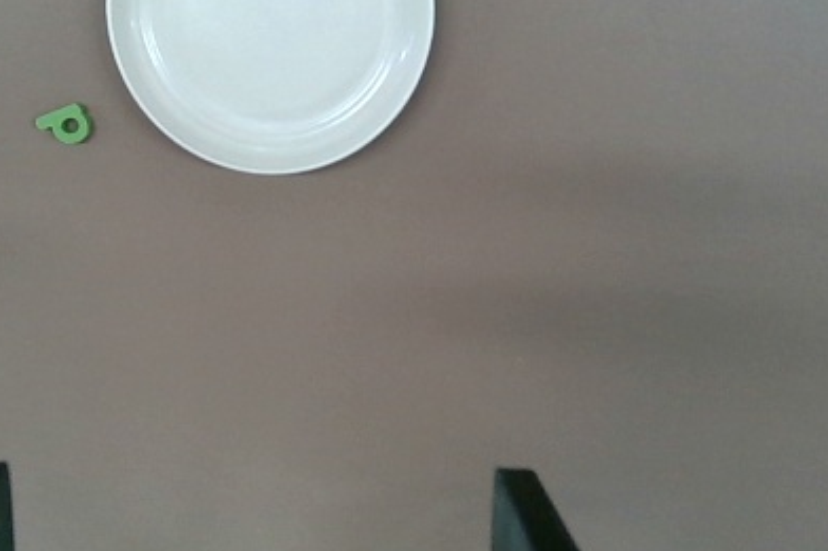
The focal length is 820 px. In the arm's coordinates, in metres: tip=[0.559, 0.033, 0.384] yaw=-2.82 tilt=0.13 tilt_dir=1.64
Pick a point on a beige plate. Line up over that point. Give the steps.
Beige plate: at (269, 7)
Going straight down, the gripper lands at: (308, 143)
Offset right in the picture ≈ -0.023 m
Offset up in the picture ≈ 0.086 m
Picture right, in the arm's axes = (cos(yaw), sin(yaw)) = (cos(-2.82), sin(-2.82)) = (-0.949, -0.316)
Picture up, in the arm's axes = (-sin(yaw), cos(yaw)) = (0.316, -0.949)
Move = offset right × picture right + offset up × picture up = -0.023 × (-0.949, -0.316) + 0.086 × (0.316, -0.949) = (0.049, -0.074) m
Target = tip + move = (0.559, 0.033) + (0.049, -0.074) = (0.608, -0.041) m
Distance to move = √(0.049² + (-0.074)²) = 0.089 m
Lined up to begin with (within 0.02 m)? 0.089 ≥ 0.02, so no
